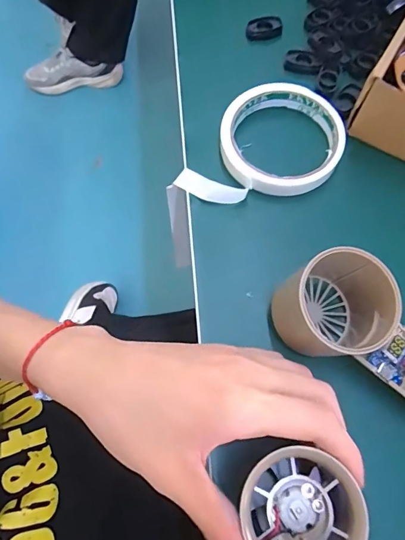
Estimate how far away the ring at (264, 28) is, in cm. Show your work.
Edges: (245, 31), (282, 26)
Physical span ≈ 3.3 cm
Span in pixels = √((282 - 245)² + (31 - 26)²) = 37 px
Focal length ≈ 400 px
Distance from the camera = focal length · physical span / span in pixels = 400 · 3.3 / 37 = 35.7 cm
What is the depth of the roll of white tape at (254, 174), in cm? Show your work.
Edges: (184, 168), (335, 168)
Physical span ≈ 11.4 cm
Span in pixels = 335 - 184 = 151 px
Distance from the camera = focal length · physical span / span in pixels = 400 · 11.4 / 151 = 30.2 cm
